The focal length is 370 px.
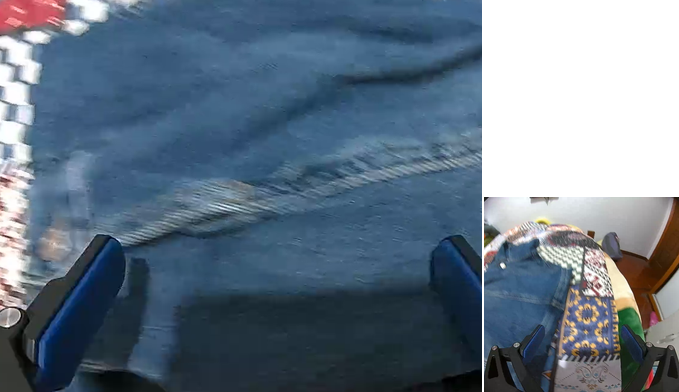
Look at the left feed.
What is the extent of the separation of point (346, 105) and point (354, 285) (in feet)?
0.22

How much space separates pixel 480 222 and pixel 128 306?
0.454ft

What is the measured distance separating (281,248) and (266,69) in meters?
0.08

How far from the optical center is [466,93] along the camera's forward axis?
0.14 meters

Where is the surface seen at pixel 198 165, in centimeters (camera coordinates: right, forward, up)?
(-1.6, 14.2, 1.2)

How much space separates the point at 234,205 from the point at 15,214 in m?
0.16

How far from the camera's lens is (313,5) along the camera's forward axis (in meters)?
0.16

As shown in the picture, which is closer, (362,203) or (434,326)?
(434,326)

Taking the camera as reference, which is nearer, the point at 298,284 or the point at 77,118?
the point at 298,284

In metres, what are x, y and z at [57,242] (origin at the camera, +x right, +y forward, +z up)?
(-0.081, 0.149, -0.023)

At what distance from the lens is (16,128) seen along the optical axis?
22.3 centimetres

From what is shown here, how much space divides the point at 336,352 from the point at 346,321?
1.1cm

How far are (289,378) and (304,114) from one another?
97 mm

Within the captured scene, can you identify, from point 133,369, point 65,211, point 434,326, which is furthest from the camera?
point 65,211

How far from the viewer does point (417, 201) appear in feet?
0.42

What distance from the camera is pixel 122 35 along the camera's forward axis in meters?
0.19

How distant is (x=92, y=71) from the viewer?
193 mm

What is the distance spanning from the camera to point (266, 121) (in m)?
0.14

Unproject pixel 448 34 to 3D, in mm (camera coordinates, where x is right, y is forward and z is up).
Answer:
(104, 151, 78)

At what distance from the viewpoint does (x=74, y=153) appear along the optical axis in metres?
0.18

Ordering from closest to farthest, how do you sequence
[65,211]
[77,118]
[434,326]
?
[434,326] < [65,211] < [77,118]

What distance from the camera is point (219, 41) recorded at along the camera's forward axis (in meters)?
0.17

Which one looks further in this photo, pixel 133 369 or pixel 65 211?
pixel 65 211
